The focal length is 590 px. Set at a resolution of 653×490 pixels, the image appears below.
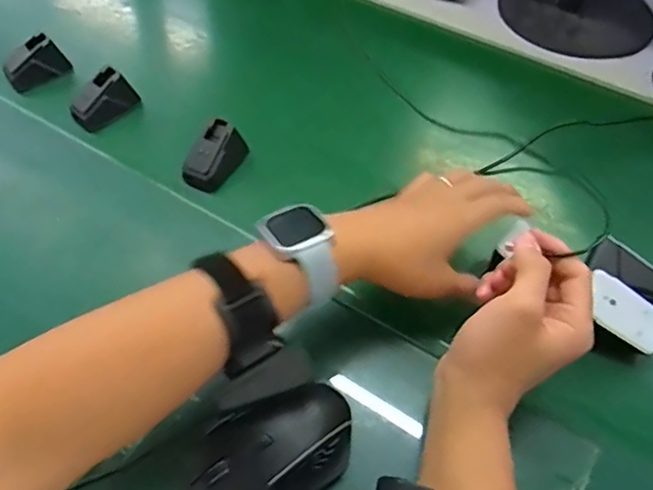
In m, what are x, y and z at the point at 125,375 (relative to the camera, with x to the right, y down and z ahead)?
(-0.115, 0.075, 0.341)

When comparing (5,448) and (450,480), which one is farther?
(450,480)

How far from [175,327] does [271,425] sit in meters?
0.097

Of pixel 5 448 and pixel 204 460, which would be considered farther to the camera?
pixel 204 460

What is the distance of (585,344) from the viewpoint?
1.230 feet

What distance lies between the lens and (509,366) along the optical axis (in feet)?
1.177

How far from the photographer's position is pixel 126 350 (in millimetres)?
345

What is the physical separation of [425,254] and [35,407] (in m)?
0.265

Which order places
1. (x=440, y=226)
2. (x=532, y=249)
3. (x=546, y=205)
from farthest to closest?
(x=546, y=205), (x=440, y=226), (x=532, y=249)

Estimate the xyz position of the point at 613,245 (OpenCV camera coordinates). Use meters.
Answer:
(0.233, 0.000, 0.478)

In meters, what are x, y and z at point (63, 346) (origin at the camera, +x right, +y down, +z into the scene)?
(-0.150, 0.058, 0.340)

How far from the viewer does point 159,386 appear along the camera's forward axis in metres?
0.350

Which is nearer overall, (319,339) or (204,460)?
(204,460)

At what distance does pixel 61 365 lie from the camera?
334mm

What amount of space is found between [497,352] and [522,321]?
24mm

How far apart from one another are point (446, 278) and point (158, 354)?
210 millimetres

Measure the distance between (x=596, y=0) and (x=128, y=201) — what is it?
62.0 centimetres

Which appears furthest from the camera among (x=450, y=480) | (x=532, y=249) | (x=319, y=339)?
(x=319, y=339)

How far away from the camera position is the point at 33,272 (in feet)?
1.700

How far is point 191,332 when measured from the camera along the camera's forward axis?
35.9 centimetres

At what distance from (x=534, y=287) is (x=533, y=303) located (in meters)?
0.011

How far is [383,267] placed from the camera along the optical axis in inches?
16.68

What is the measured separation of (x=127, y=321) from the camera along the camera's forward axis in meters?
0.352
